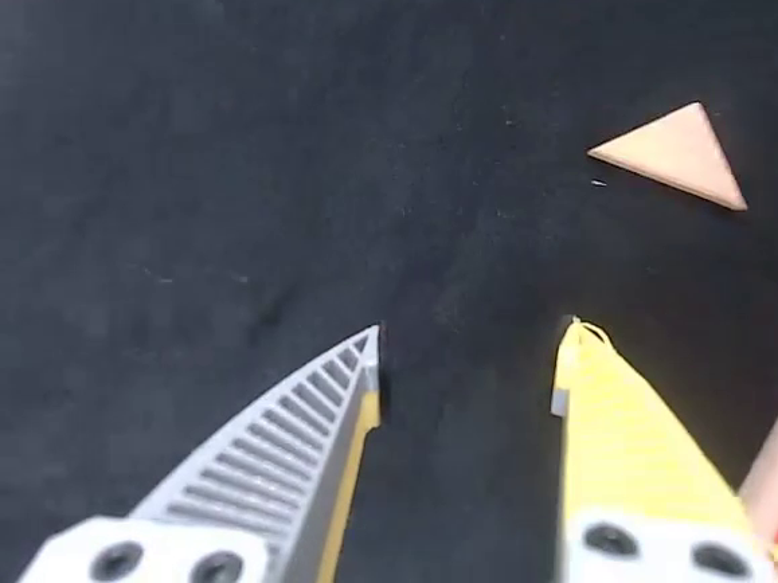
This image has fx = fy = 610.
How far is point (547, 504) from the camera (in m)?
0.183
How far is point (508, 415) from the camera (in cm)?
18.3
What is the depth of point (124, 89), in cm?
18.8
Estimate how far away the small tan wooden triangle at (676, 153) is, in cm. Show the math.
Real span ≈ 2.5 cm
Edges: (665, 185), (696, 103)
Span in the image = √((696 - 665)² + (185 - 103)²) = 88 px
Distance from the camera = focal length · real span / span in the image = 610 · 2.5 / 88 = 17.3 cm
